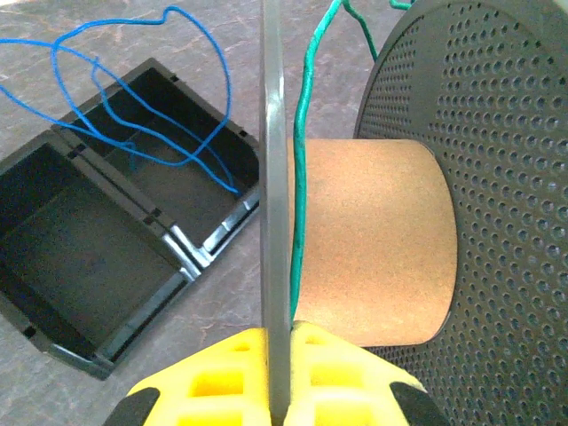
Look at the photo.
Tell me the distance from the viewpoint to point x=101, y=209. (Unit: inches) 14.2 inches.
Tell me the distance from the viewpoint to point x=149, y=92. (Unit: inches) 14.3 inches.
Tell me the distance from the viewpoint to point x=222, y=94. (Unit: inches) 17.5 inches.
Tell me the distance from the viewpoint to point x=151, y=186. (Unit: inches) 15.0 inches.
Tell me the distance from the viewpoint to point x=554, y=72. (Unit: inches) 3.0 inches.
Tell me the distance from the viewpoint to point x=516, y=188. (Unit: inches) 3.4 inches.
